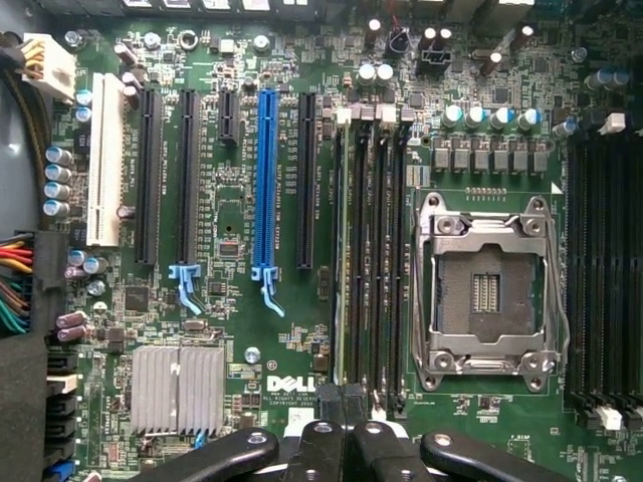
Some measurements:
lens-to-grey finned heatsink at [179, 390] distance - 200 mm.
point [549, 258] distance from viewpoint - 208 mm.
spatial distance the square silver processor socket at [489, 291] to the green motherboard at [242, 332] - 132 mm.
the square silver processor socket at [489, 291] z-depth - 208 mm.
